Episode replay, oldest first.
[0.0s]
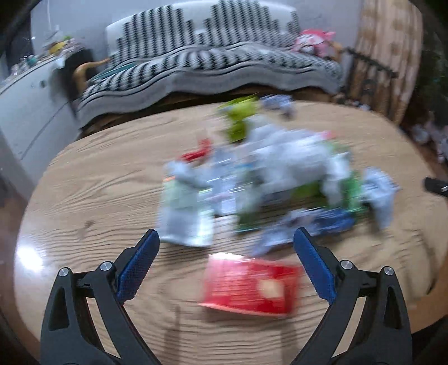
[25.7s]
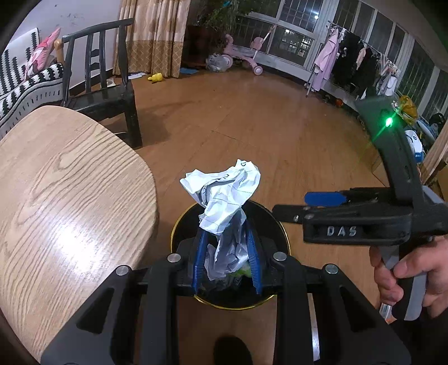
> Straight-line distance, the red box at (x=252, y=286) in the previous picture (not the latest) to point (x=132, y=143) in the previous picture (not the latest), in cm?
32.6 centimetres.
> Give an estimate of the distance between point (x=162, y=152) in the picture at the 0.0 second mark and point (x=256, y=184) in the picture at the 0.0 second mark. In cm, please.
18.3 centimetres.
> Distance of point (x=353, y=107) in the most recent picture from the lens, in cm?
218.3 centimetres.
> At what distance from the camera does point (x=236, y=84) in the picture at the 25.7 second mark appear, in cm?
161.0 centimetres.
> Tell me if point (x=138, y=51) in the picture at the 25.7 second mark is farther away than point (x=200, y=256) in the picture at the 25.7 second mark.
Yes.
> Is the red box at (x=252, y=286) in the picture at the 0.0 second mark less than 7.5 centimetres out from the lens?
No.
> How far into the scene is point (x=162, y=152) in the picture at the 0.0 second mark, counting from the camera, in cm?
28.5 centimetres.
